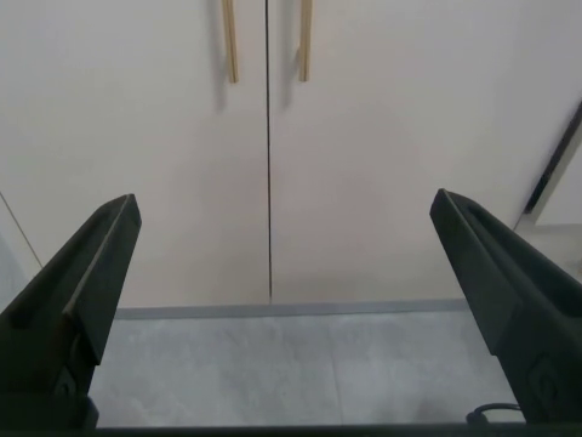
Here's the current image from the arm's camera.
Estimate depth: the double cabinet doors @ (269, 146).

51.8 cm.

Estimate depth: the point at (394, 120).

51.0 cm.

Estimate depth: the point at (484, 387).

76.1 cm.

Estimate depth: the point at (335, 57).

45.0 cm.

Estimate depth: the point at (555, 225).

66.0 cm.

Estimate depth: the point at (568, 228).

66.9 cm.

